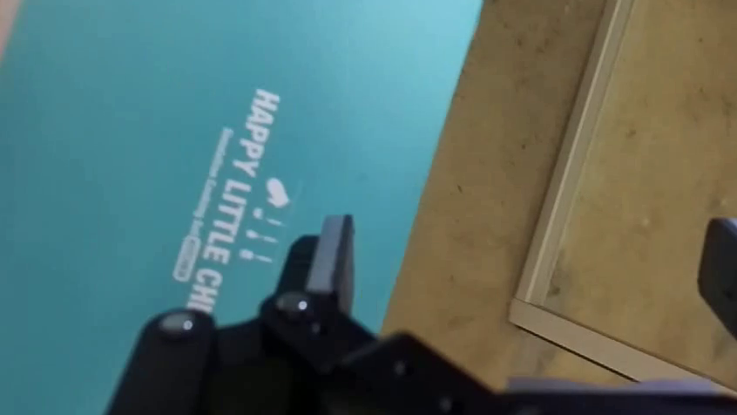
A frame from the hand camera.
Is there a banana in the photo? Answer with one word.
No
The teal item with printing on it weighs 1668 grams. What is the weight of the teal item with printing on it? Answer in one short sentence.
It weighs 1668 grams.
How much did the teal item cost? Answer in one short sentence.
The photo can't show what it cost.
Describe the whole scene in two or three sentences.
A teal surface with white printed text and small utensil-like icons lies on a worn tan surface. A pale strip forms a corner on the right side. Dark gripper parts with round metal fasteners reach in from the bottom and the right edge.
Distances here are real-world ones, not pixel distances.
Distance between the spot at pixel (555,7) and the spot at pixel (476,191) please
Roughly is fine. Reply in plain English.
Going straight from the spot at pixel (555,7) to the spot at pixel (476,191) covers 0.55 m.
